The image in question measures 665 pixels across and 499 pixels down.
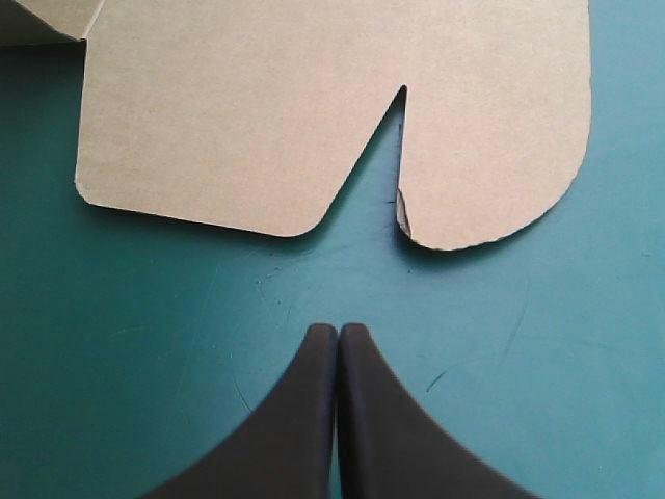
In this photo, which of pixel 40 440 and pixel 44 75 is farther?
pixel 44 75

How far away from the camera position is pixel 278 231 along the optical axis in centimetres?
24.7

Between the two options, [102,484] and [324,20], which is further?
[324,20]

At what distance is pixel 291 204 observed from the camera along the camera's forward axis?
25.2 cm

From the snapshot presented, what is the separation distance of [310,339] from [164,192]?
0.575 feet

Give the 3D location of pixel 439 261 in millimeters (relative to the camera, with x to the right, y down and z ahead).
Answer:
(50, 17, 239)

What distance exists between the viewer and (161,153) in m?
0.268

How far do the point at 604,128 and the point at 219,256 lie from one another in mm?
202

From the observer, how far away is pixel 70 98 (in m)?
0.285

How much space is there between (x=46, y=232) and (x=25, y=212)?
0.017 meters

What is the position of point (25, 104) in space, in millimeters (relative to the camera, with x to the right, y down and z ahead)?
(-168, -66, 285)

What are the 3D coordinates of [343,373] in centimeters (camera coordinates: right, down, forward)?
(0.2, 2.8, 9.7)

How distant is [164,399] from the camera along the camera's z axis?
220 millimetres

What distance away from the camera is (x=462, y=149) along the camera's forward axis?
0.258m

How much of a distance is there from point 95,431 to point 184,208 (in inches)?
4.16

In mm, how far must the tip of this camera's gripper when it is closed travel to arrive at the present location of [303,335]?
108

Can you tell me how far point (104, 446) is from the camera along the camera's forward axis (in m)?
0.214

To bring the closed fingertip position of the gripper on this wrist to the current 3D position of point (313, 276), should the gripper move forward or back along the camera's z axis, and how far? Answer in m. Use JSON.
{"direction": "forward", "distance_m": 0.117}

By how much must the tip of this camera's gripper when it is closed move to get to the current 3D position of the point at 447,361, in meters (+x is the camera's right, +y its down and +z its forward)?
(0.048, 0.026, 0.099)

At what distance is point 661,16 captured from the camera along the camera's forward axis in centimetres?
28.7

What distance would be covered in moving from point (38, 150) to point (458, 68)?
9.00 inches

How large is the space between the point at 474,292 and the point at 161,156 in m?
0.170

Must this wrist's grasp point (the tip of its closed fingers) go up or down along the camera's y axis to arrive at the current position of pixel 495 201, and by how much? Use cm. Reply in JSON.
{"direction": "up", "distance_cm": 4.4}

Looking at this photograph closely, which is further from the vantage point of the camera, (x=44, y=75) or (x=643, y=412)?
(x=44, y=75)

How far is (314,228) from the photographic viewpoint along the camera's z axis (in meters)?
0.249
